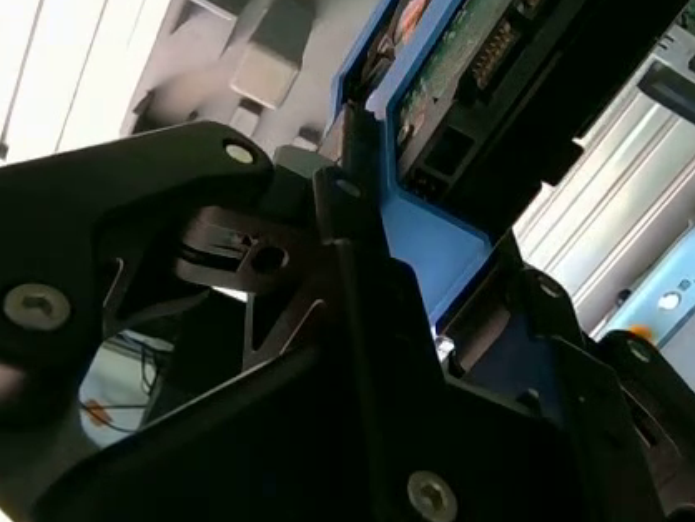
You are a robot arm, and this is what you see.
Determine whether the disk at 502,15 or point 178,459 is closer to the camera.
point 178,459
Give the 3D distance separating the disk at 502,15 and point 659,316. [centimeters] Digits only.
47.7
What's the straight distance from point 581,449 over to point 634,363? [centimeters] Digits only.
3.9
